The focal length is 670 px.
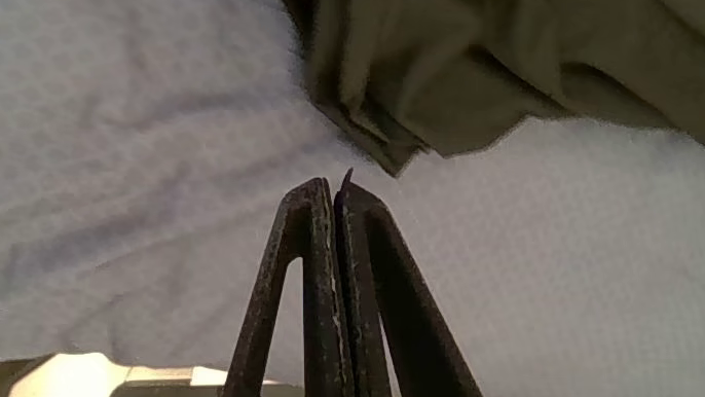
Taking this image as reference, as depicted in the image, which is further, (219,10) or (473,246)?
(473,246)

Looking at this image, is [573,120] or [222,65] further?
[573,120]

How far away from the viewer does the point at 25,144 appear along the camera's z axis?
0.214 m

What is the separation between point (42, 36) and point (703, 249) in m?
0.355

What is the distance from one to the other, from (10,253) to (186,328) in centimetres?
8.4

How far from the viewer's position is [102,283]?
0.804ft

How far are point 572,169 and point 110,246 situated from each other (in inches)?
8.47

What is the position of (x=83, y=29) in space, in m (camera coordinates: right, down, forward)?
(-0.088, -0.055, 0.212)

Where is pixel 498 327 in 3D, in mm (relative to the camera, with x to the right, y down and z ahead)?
(74, 67, 352)

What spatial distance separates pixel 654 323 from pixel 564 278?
82 millimetres

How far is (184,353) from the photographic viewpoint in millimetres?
298

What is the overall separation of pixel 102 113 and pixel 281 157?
6.8cm

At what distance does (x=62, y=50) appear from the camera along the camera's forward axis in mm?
211

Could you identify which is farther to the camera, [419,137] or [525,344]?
[525,344]

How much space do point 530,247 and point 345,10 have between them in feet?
0.540

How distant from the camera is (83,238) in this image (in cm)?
23.3

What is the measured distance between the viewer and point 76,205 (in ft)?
0.743

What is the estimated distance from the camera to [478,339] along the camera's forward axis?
35.1 centimetres

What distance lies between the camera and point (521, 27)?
258mm

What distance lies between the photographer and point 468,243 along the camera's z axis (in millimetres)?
318

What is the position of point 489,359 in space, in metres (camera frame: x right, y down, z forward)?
(0.072, 0.086, 0.363)
